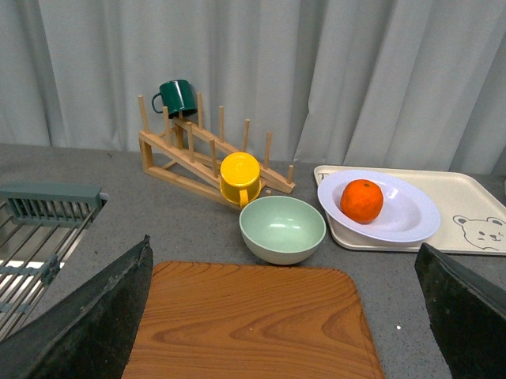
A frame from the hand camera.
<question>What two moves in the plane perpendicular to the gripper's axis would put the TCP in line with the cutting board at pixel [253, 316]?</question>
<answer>0.9 cm left / 27.5 cm down</answer>
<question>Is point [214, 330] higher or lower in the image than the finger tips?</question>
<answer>lower</answer>
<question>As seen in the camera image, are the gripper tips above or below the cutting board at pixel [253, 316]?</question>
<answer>above</answer>
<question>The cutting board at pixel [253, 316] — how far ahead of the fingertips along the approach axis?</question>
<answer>19.7 cm</answer>
